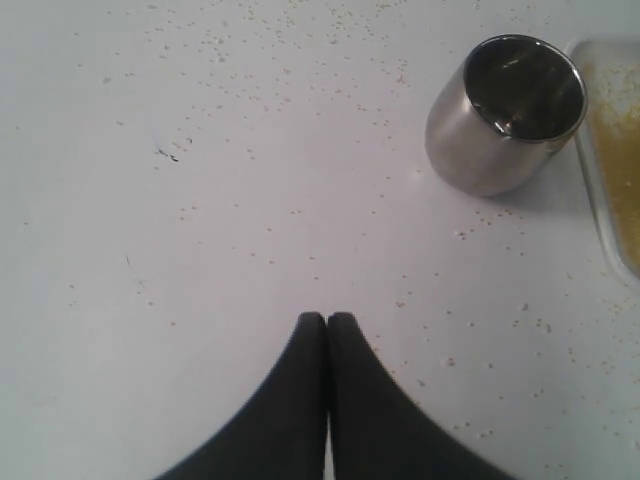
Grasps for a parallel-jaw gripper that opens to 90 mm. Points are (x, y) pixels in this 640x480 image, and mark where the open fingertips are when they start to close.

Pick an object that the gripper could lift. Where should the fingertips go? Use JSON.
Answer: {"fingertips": [[435, 74], [570, 165]]}

